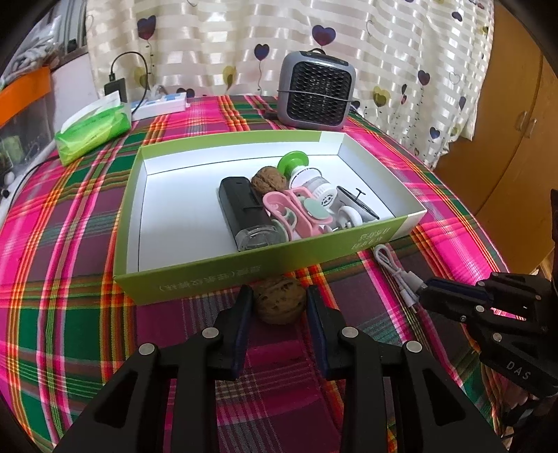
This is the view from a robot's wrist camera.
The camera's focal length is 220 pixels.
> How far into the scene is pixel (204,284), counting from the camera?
11.6 cm
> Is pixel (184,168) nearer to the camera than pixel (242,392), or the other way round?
pixel (242,392)
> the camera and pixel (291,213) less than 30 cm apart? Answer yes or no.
yes
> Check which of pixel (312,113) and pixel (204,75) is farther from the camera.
pixel (204,75)
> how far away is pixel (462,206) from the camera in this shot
27.0 cm
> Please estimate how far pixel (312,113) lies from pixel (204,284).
29.4 cm
